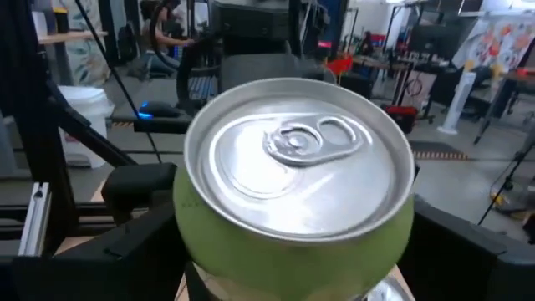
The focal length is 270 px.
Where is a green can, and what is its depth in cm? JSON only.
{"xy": [294, 181], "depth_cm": 6.7}
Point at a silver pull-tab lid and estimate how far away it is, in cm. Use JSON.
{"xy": [298, 145], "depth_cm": 7.2}
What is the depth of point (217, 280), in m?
0.067
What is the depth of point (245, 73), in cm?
16.0
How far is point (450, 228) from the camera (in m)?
0.070
